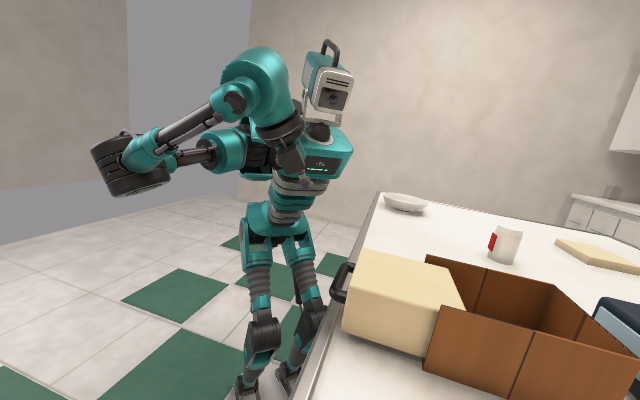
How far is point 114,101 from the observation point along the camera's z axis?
379.0cm

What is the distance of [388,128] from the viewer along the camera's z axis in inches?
119.89

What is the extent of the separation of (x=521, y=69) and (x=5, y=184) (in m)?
5.613

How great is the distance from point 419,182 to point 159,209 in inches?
119.74

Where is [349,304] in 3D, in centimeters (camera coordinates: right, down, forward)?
(3.5, 12.4, 30.8)

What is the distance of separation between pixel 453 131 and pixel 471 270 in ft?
9.532

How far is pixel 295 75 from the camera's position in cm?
322.3

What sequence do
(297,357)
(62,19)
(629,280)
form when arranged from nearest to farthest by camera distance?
(629,280)
(297,357)
(62,19)

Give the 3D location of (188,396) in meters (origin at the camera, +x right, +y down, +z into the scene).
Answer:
(-0.526, 0.786, 1.042)

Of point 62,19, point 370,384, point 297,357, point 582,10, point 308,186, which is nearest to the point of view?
point 370,384

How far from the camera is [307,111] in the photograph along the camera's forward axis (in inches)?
128.64

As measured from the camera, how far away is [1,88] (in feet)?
8.895

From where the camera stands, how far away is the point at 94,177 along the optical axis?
3.740 m

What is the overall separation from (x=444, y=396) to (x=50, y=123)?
458.4 cm

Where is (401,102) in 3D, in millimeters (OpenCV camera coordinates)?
(924, -1105, 2955)

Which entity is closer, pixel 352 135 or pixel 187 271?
pixel 187 271

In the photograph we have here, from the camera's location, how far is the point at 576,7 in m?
2.402

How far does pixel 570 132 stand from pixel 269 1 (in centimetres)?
358.6

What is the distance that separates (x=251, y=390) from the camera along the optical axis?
106.0cm

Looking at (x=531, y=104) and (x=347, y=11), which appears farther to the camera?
(x=347, y=11)

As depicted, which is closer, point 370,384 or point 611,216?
point 370,384

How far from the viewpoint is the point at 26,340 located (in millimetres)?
1183

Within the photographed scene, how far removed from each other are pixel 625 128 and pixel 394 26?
2336 mm
